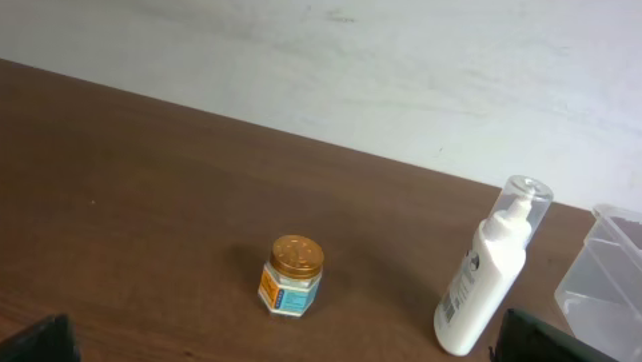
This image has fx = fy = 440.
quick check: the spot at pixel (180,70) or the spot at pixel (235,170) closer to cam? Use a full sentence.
Between the spot at pixel (180,70) and the spot at pixel (235,170), the one more in the foreground is the spot at pixel (235,170).

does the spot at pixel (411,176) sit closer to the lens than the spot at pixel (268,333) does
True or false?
False

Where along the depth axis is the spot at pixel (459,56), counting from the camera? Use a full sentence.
From where the picture was taken, the spot at pixel (459,56) is about 56.5 cm away.

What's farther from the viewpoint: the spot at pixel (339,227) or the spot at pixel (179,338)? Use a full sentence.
In terms of distance to the camera, between the spot at pixel (339,227) and the spot at pixel (179,338) the larger belongs to the spot at pixel (339,227).

